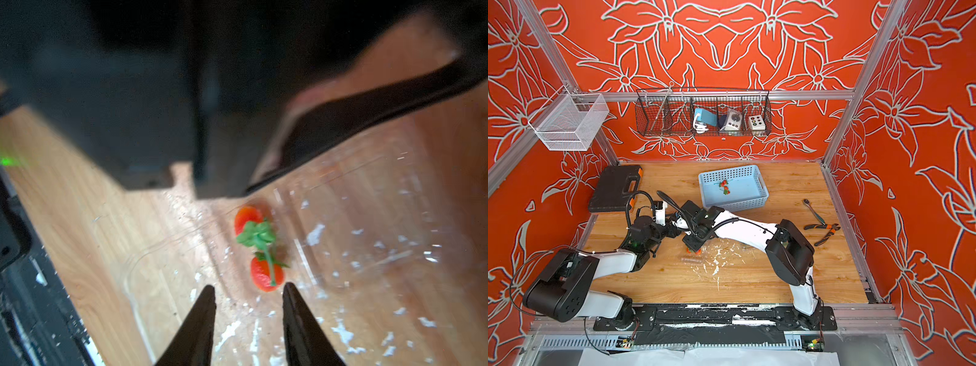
In this image, the depth of the point at (318,340) is roughly 63 millimetres.
In this image, the depth of the point at (320,207) is roughly 161 millimetres.
In this image, the depth of the point at (386,168) is roughly 152 millimetres.
In this image, the depth of the point at (62,248) is roughly 203 millimetres.
In this image, the depth of the point at (174,345) is roughly 64 millimetres.
In this image, the depth of the point at (273,199) is roughly 167 millimetres.
